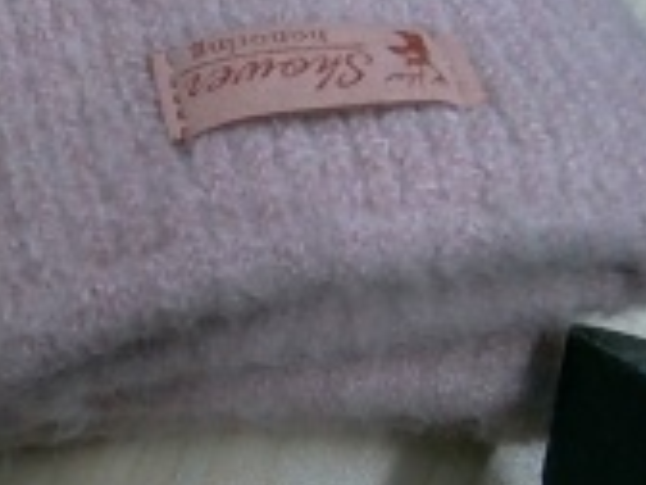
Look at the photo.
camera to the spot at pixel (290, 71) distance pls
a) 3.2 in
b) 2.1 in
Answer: a
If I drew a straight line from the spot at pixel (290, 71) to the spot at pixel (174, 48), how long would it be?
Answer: 0.5 in
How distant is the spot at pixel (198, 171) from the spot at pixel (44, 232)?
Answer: 0.6 in
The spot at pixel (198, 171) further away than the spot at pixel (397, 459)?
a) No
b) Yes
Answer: a
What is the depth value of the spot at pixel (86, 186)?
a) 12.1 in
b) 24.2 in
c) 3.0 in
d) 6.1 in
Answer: c
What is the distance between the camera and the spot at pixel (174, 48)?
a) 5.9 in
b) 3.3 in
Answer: b
